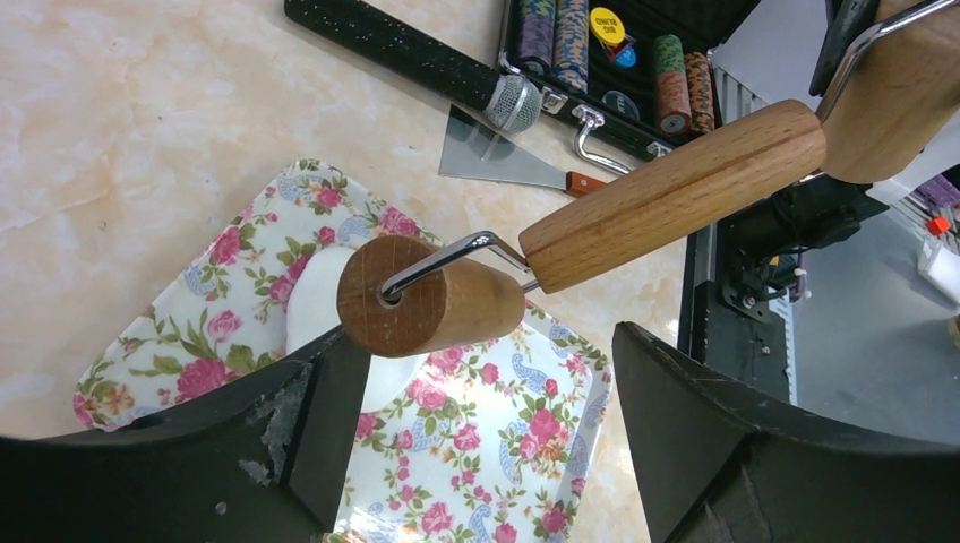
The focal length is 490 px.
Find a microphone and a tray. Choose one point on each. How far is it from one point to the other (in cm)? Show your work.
Microphone: pixel (348, 22), depth ≈ 40.5 cm
Tray: pixel (471, 457), depth ≈ 33.2 cm
Difference across the image ≈ 35.1 cm
Depth difference = 40.5 - 33.2 = 7.3 cm
Total distance = √(difference across the image² + depth difference²) = √(35.1² + 7.3²) = 35.9 cm
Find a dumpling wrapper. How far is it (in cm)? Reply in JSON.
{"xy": [311, 316], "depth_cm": 31.3}
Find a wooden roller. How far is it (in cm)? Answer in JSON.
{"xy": [898, 102], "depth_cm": 12.5}
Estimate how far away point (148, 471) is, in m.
0.054
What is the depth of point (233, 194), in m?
0.335
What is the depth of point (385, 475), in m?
0.304
